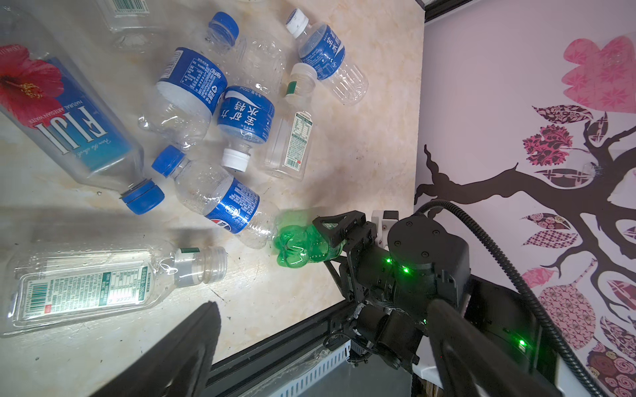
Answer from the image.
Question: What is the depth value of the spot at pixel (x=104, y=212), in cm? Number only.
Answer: 22.9

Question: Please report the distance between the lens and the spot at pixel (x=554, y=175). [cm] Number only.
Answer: 49.4

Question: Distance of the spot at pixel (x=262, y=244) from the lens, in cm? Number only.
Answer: 29.3

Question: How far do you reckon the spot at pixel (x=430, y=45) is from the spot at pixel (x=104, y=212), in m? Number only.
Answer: 0.841

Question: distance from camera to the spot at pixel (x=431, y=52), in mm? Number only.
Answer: 680

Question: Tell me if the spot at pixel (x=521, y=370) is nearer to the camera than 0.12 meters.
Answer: Yes

